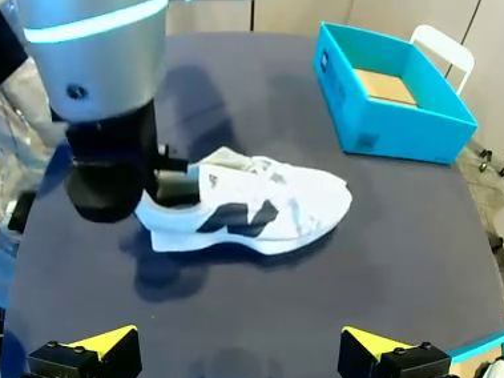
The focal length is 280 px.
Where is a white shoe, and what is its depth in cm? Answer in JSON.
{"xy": [255, 209], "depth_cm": 32.7}
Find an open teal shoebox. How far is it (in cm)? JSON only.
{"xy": [382, 103], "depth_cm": 40.3}
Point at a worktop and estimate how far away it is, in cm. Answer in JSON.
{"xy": [236, 344], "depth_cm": 36.7}
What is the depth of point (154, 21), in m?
0.131
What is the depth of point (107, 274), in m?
0.407
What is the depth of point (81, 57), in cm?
11.9
